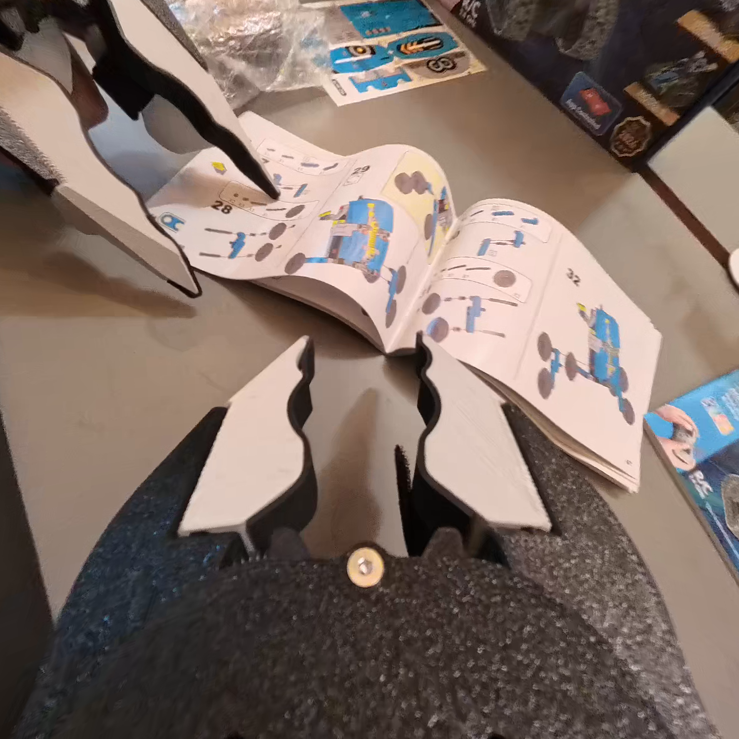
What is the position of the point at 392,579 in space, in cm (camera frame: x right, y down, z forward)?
(0.4, 3.4, 5.0)

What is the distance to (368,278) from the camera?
166mm

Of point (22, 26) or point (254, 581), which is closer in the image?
point (254, 581)

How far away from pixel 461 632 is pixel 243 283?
0.647 feet

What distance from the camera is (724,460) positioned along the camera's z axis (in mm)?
204

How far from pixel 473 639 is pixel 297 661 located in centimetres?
2.4

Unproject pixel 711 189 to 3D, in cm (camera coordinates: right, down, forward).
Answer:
(33.1, -17.4, 30.0)

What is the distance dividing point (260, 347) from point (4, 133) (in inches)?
4.77

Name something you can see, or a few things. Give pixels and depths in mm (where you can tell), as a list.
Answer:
- crumpled clear plastic bag (248, 36)
- booklet (500, 320): 172 mm
- dark printed box (599, 60): 262 mm
- blue sticker sheet (400, 52): 294 mm

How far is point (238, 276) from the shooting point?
0.623ft

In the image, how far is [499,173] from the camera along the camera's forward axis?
10.35 inches

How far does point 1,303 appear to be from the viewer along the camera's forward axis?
0.167 m

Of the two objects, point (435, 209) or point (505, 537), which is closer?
point (505, 537)

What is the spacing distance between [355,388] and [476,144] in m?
0.246

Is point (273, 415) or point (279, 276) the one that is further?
point (279, 276)

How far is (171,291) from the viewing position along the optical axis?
18.4 centimetres

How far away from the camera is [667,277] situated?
0.254m

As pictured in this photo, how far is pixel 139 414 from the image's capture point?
161 millimetres
